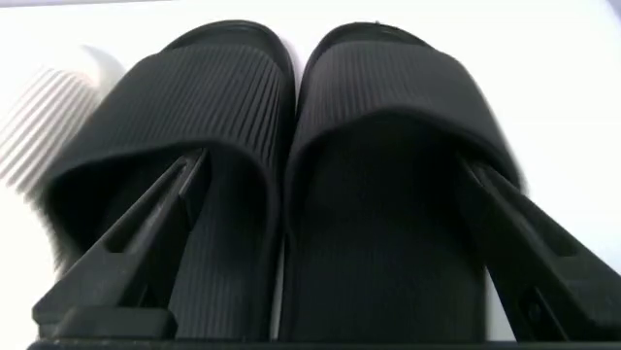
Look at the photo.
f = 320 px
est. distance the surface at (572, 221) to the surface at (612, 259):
0.025 m
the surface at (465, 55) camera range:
0.182 m
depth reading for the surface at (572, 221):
0.183 m
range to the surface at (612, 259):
0.171 m
